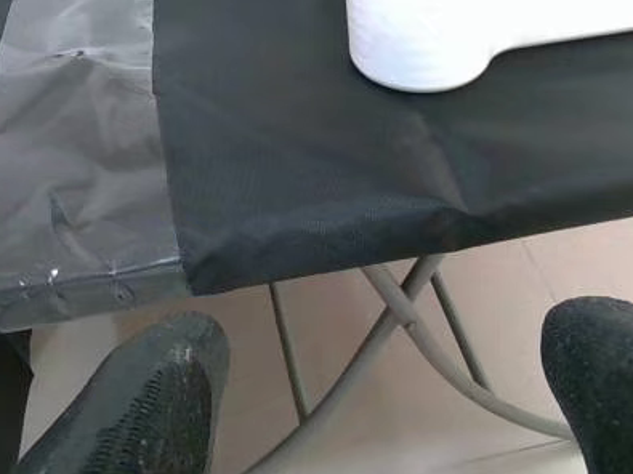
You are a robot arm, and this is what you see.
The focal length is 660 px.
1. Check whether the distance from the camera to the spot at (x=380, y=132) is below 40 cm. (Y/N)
Y
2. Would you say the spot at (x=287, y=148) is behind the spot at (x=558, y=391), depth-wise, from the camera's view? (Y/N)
Y
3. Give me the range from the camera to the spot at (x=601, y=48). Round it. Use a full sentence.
By my estimate, the spot at (x=601, y=48) is 24 cm from the camera.
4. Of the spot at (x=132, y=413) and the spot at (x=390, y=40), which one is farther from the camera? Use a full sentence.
Out of the spot at (x=390, y=40) and the spot at (x=132, y=413), the one further from the camera is the spot at (x=390, y=40).
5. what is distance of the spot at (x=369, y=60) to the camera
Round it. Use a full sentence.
The depth of the spot at (x=369, y=60) is 24 cm.
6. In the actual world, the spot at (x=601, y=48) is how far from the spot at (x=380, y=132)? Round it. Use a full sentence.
From the spot at (x=601, y=48) to the spot at (x=380, y=132) it is 10 cm.
